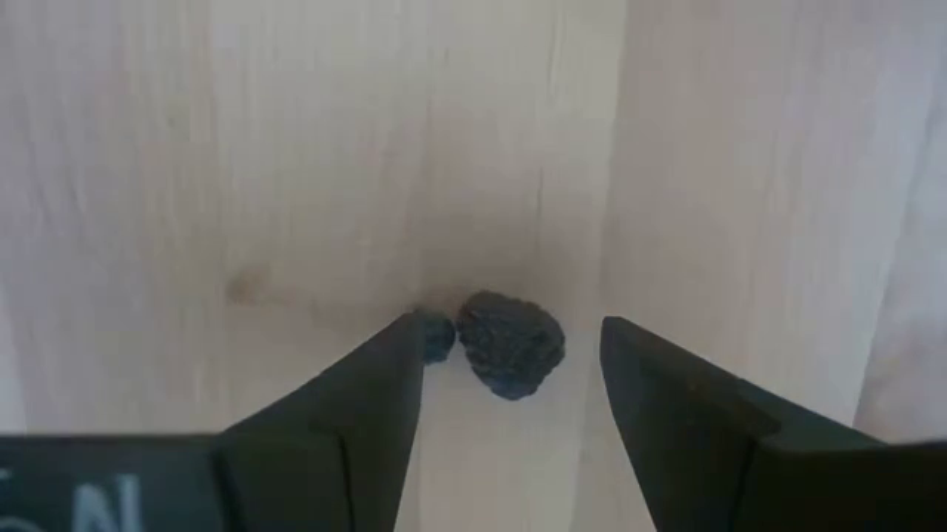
The Euclidean distance from the gripper fingertips to the dark berry near (x=511, y=343) is one centimetre.
